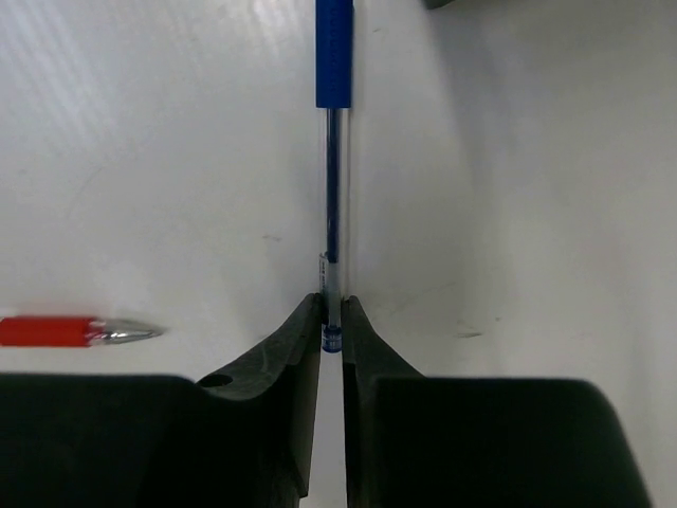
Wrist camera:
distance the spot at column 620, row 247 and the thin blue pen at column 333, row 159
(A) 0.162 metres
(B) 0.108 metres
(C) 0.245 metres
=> (B)
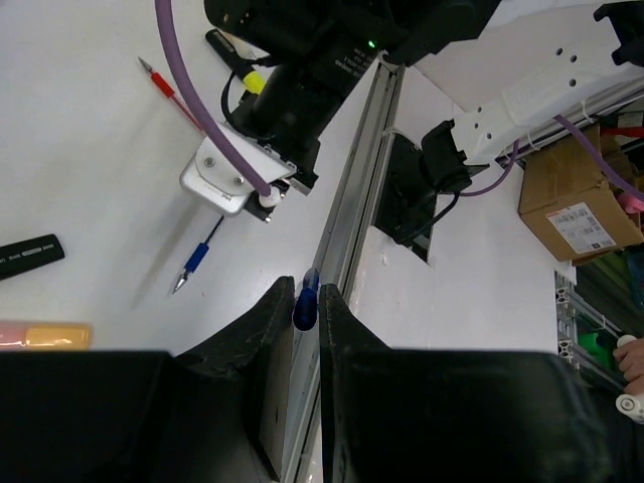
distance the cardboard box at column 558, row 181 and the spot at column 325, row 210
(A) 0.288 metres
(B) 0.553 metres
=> (B)
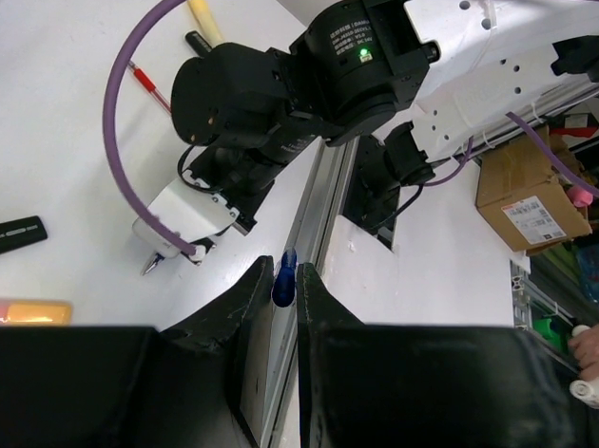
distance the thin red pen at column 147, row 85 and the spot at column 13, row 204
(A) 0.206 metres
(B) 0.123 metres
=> (A)
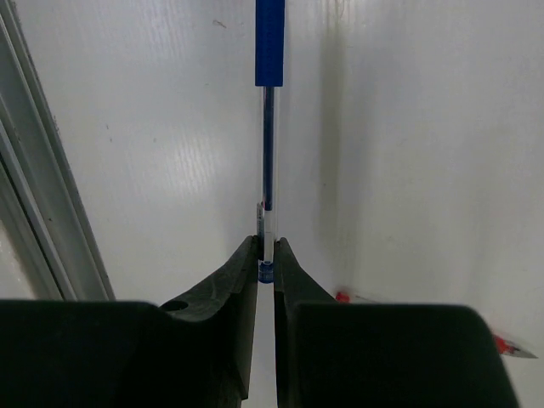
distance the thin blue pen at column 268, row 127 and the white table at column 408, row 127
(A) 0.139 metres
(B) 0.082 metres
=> (B)
